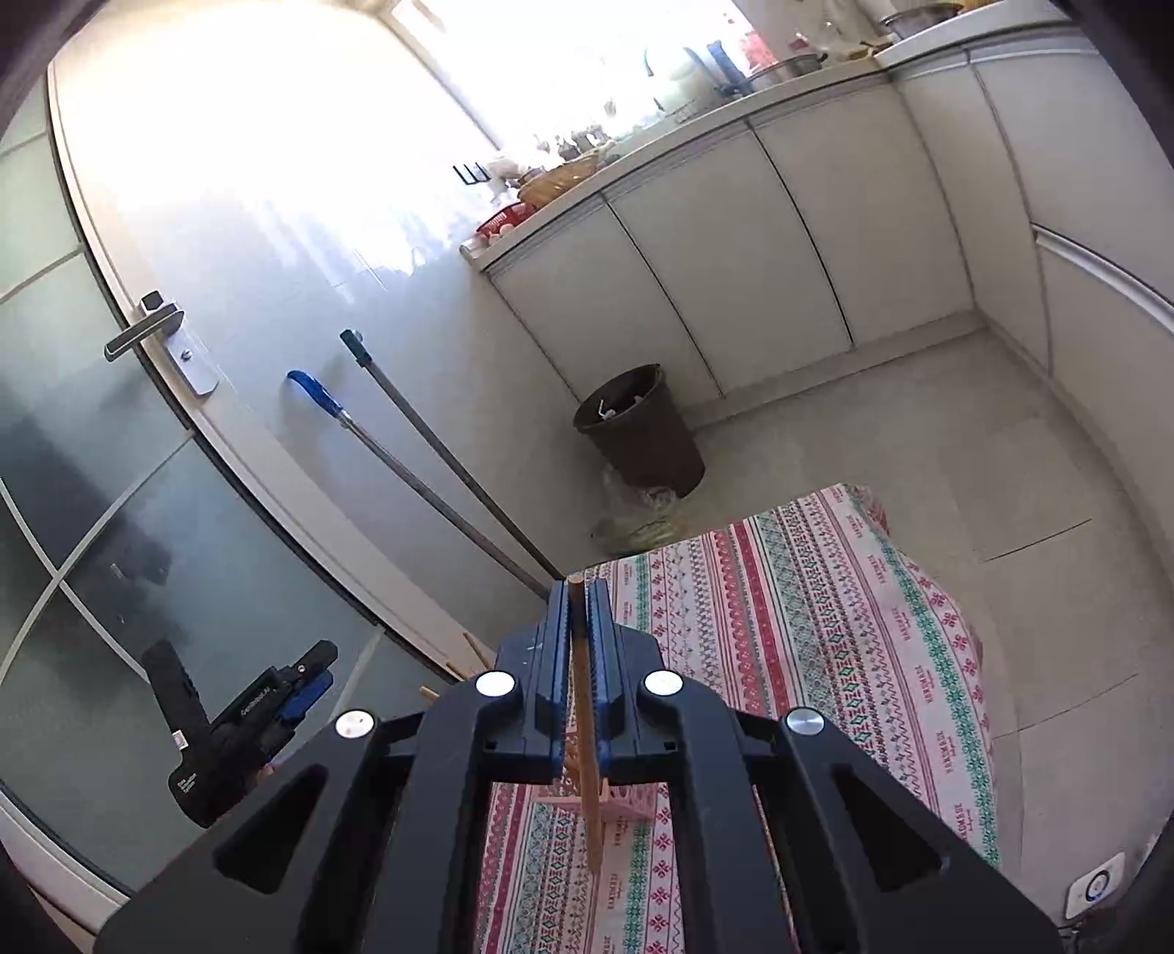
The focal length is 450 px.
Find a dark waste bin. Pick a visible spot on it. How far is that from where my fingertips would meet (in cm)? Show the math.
Where the fingertips would meet: at (583, 610), depth: about 12.9 cm
Dark waste bin: at (646, 439), depth: about 104.1 cm
Ahead = object depth - fingertip depth = 104.1 - 12.9 = 91.2 cm
Right of the fingertips: about 15.3 cm
Down from the fingertips: about -14.3 cm
Distance = sqrt(ahead^2 + right^2 + down^2) = sqrt(91.2^2 + 15.3^2 + (-14.3)^2) = 93.6 cm
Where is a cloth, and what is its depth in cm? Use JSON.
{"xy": [789, 607], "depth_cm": 43.7}
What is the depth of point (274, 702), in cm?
21.3
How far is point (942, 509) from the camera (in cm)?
63.3
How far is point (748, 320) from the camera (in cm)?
104.1
